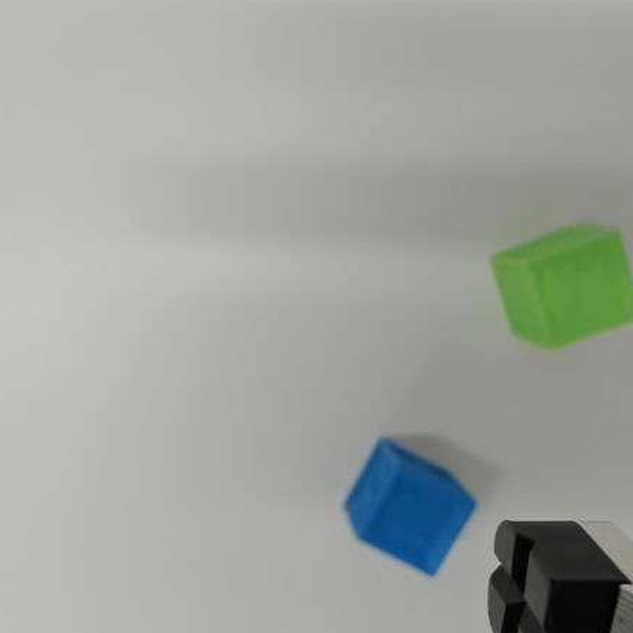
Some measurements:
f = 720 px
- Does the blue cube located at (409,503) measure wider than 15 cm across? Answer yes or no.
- No.
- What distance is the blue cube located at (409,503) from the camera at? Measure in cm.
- 43.6 cm.
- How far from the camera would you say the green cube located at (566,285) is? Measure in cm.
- 41.3 cm.
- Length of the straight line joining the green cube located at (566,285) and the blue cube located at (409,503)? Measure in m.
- 0.155 m.
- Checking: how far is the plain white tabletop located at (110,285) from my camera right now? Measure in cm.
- 46.5 cm.
